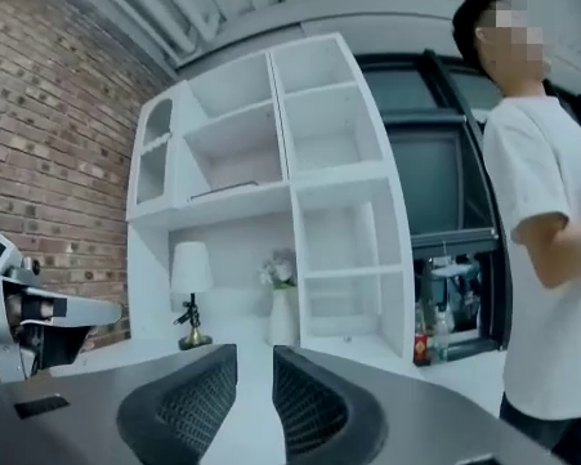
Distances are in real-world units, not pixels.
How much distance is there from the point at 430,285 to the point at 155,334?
5.403 feet

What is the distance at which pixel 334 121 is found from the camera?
2.475 ft

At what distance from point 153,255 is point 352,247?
90.5cm

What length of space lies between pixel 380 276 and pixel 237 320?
58.8 cm

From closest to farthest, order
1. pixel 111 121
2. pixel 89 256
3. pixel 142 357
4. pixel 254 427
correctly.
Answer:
pixel 254 427, pixel 142 357, pixel 89 256, pixel 111 121

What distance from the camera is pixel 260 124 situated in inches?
28.67

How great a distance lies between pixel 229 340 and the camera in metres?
0.679

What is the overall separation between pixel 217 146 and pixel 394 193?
736mm

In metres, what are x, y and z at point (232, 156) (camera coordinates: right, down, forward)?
(-0.272, -0.377, 0.903)

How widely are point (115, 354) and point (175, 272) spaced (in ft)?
1.288

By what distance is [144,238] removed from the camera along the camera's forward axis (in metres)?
0.747

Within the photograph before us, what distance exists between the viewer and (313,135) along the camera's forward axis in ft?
2.718

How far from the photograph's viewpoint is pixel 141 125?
75.1cm

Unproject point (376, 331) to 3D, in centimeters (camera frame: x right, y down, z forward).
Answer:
(32.5, 35.0, 64.7)

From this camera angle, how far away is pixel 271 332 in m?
0.631

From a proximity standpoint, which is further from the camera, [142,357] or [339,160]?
[339,160]

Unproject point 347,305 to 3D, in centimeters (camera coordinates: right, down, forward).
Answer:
(23.7, 29.2, 76.0)

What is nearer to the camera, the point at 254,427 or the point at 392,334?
the point at 254,427

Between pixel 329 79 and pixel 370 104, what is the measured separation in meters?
0.450

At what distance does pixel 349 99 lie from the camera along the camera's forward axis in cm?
64.2

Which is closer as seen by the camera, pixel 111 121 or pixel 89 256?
pixel 89 256

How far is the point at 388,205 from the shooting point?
1.795ft

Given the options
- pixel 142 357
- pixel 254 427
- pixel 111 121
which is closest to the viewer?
pixel 254 427
